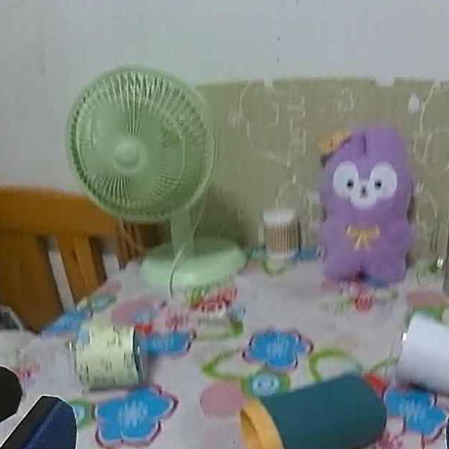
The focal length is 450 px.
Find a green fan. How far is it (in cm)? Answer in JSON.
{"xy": [140, 135], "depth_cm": 53.3}
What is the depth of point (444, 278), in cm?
58.0
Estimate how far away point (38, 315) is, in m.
1.020
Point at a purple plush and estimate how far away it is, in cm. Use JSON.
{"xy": [366, 184], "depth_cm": 60.6}
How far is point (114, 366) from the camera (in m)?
0.421
